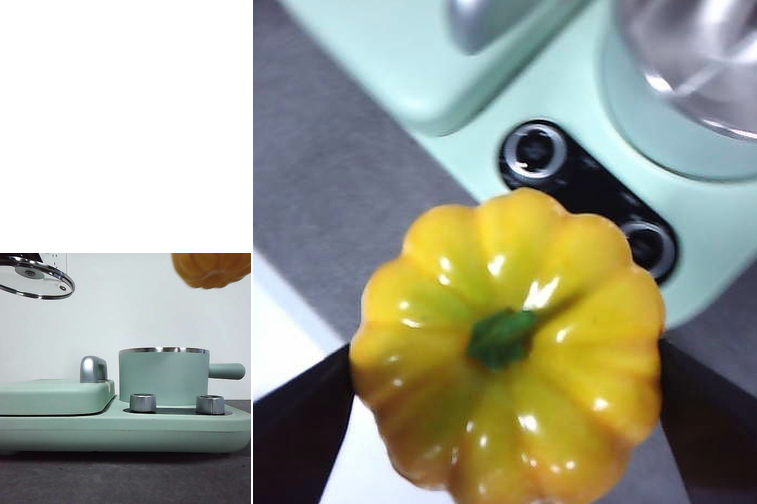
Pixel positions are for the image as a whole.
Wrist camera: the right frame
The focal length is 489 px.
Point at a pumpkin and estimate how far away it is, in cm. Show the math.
Position in the image: (508, 344)
Edges: (351, 346), (657, 346)
Size in the image = 657 - 351 = 306 px
Actual size ≈ 6.9 cm
Distance from the camera = focal length × actual size / size in the image = 489 × 6.9 / 306 = 11.0 cm
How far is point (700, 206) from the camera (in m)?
0.296
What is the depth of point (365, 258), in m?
0.373
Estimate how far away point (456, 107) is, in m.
0.293
